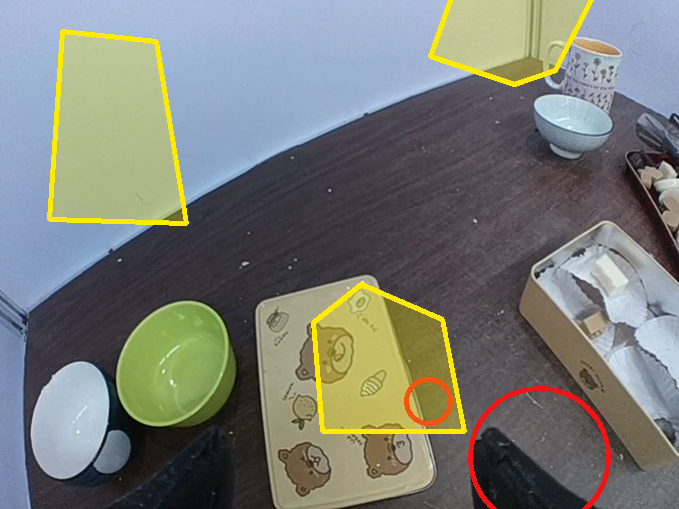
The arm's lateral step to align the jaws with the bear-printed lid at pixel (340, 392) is 0.9 centimetres left.
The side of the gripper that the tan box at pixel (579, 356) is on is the right.
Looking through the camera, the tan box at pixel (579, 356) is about 22.1 centimetres away.
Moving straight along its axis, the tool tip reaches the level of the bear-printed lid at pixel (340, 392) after 13.4 centimetres.
